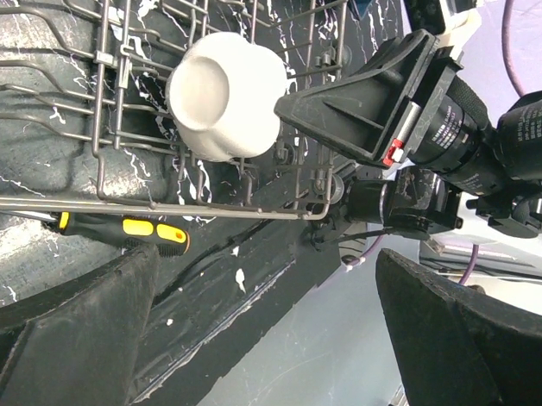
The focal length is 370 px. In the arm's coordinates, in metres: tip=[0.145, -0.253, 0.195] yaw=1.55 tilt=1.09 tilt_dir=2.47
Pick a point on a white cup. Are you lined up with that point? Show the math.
White cup: at (225, 85)
Where the gripper would land if lowered vertically: (86, 220)
Error right in the image ≈ 0.064 m
Error up in the image ≈ 0.091 m
Image right, in the arm's axes = (cos(yaw), sin(yaw)) = (cos(1.55), sin(1.55)) = (0.021, 1.000)
Image up, in the arm's axes = (-sin(yaw), cos(yaw)) = (-1.000, 0.021)
Move = error right * image right + error up * image up = 0.064 * (0.021, 1.000) + 0.091 * (-1.000, 0.021) = (-0.090, 0.066) m
New position = tip + move = (0.145, -0.253) + (-0.090, 0.066) = (0.055, -0.187) m
Length of the move = sqrt((-0.090)^2 + 0.066^2) = 0.112 m
Lined up (within 0.02 m)? 0.112 >= 0.02, so no
